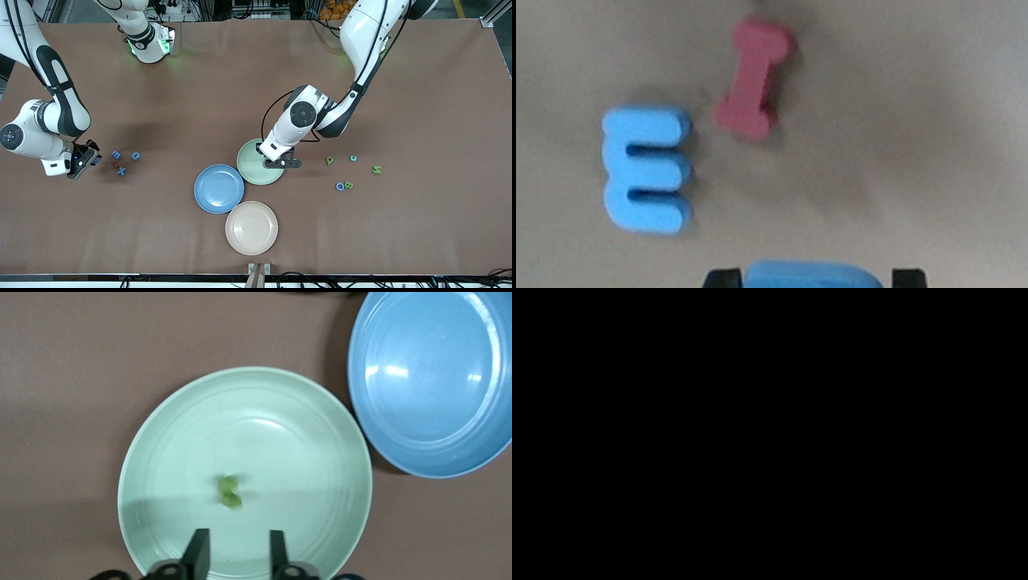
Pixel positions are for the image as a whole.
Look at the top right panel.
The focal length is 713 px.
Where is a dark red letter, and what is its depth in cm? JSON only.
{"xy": [753, 74], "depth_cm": 19.8}
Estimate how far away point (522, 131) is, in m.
0.217
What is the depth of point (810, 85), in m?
0.205
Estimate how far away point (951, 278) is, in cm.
21.0
